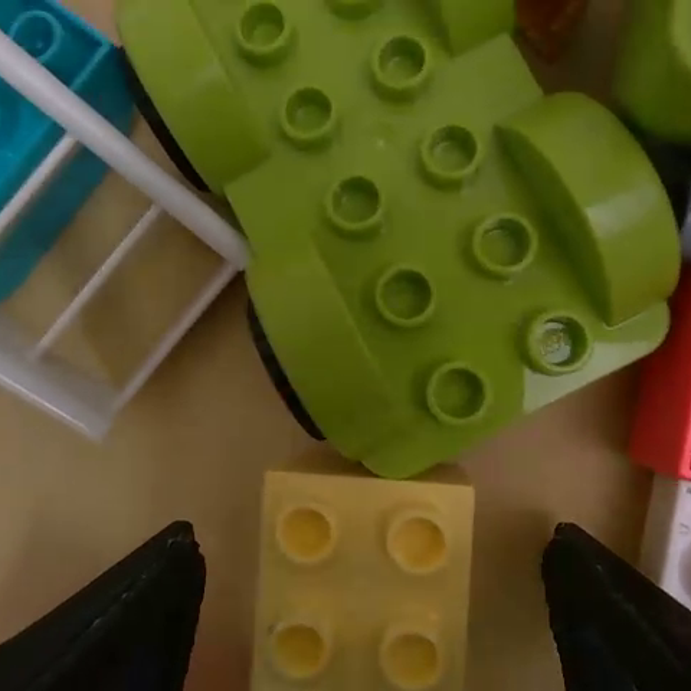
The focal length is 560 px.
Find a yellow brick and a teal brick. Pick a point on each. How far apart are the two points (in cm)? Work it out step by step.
Yellow brick: at (366, 575), depth ~ 8.7 cm
Teal brick: at (81, 72), depth ~ 9.8 cm
Offset across the image ~ 9.7 cm
Depth offset = 9.8 - 8.7 = 1.1 cm
Distance = sqrt(offset across the image**2 + depth offset**2) = sqrt(9.7**2 + 1.1**2) = 9.8 cm
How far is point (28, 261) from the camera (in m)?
0.11
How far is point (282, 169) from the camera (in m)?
0.09
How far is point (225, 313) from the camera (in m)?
0.11
